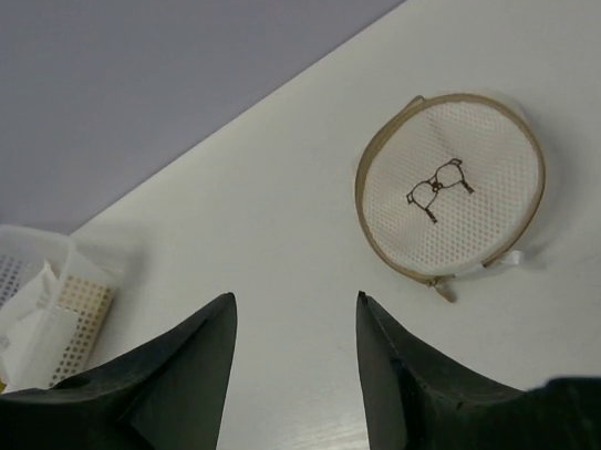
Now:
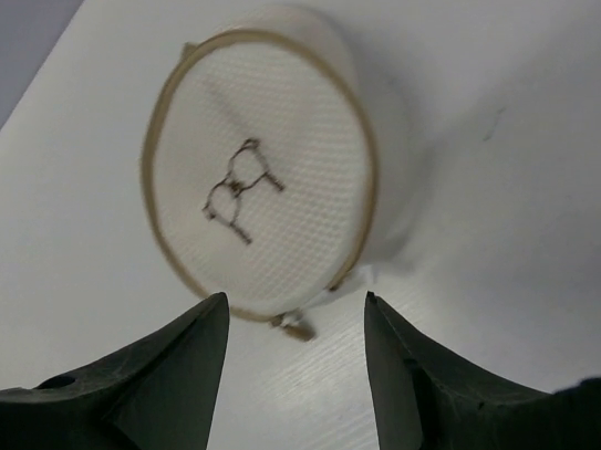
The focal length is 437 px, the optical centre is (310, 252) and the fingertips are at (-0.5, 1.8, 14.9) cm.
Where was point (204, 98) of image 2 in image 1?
[427, 129]
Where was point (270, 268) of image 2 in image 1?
[445, 241]
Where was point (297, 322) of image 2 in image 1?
[443, 289]
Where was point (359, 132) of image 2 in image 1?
[537, 166]
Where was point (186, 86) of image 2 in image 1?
[415, 120]
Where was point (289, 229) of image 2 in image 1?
[468, 217]
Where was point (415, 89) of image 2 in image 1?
[572, 156]
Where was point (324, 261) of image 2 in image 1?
[488, 242]
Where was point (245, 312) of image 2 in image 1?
[409, 271]
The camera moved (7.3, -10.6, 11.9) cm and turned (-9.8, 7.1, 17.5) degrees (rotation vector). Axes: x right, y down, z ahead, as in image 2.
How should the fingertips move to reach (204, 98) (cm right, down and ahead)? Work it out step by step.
Same point in image 1: (427, 129)
Lens distortion: small
Without the rotation = (427, 129) rotated by (9.8, -7.1, -17.5) degrees = (322, 24)
Shift in x = 322 − 204 = 118 px
Pixels from centre = 322 − 310 = 12 px
Depth = (focal length × move right − pixels from centre × move ahead) ÷ shift = (437 × 7.3 − 12 × 11.9) ÷ 118 = (3190.1 − 142.8) ÷ 118 = 3047.3 ÷ 118 = 25.8 cm
Right of the camera = (x − centre x) × depth ÷ focal length = (204 − 310) × 25.8 ÷ 437 = -6.3 cm
Down from the camera = (y − centre y) × depth ÷ focal length = (98 − 252) × 25.8 ÷ 437 = -9.1 cm
Offset = (right, down, depth) − fingertips = (-6.3, -9.1, 25.8) − (-0.5, 1.8, 14.9) = (-5.8, -10.9, 10.9) cm
Between the fingers? no
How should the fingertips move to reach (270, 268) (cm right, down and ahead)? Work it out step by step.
Same point in image 1: (445, 241)
Lens distortion: small
Without the rotation = (445, 241) rotated by (9.8, -7.1, -17.5) degrees = (370, 135)
Shift in y = 135 − 268 = -133 px
Pixels from centre = 135 − 252 = -117 px
Depth = (focal length × move down − pixels from centre × move ahead) ÷ shift = (437 × (-10.6) − (-117) × 11.9) ÷ (-133) = (-4632.2 − (-1392.3)) ÷ (-133) = -3239.9 ÷ (-133) = 24.4 cm
Right of the camera = (x − centre x) × depth ÷ focal length = (270 − 310) × 24.4 ÷ 437 = -2.2 cm
Down from the camera = (y − centre y) × depth ÷ focal length = (268 − 252) × 24.4 ÷ 437 = 0.9 cm
Offset = (right, down, depth) − fingertips = (-2.2, 0.9, 24.4) − (-0.5, 1.8, 14.9) = (-1.7, -0.9, 9.5) cm
Between the fingers? no
